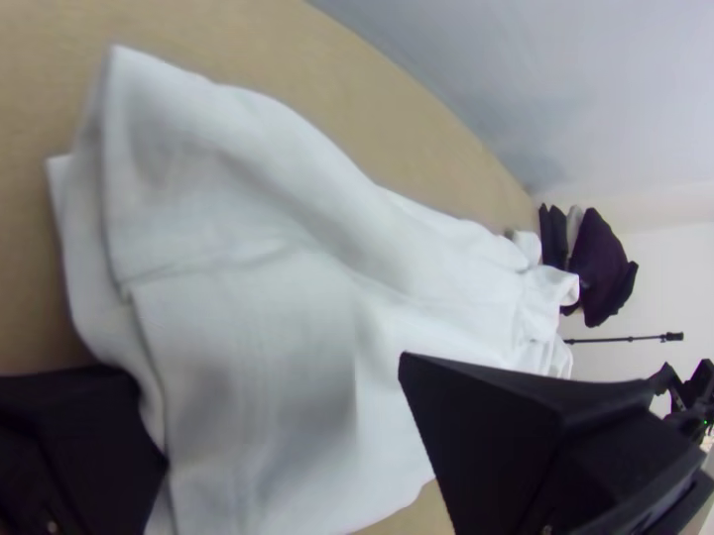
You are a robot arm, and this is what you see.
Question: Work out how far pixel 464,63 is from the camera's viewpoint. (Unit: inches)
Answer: ~16.0 inches

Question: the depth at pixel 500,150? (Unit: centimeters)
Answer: ~69.2 centimeters

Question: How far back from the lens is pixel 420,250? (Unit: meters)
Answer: ~0.184 meters

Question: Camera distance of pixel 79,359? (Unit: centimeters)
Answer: ~7.6 centimeters

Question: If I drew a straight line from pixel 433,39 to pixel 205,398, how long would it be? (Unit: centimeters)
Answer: ~45.2 centimeters

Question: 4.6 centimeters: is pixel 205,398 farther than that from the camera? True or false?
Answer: True

